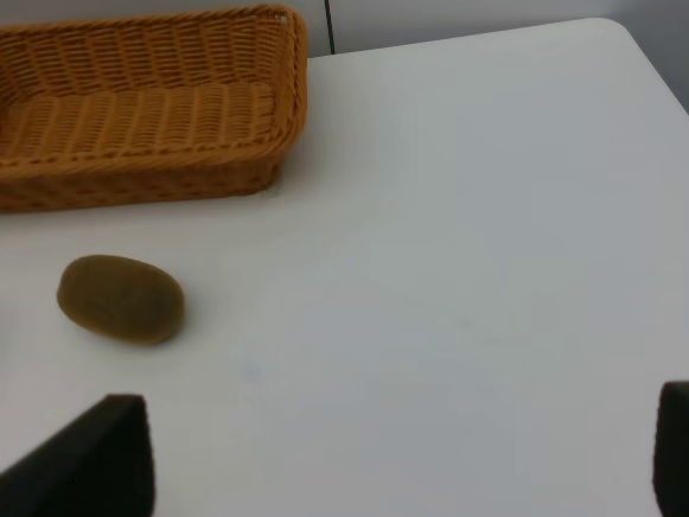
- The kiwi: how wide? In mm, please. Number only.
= 49
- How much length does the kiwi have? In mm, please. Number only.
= 76
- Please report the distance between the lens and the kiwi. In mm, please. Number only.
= 430
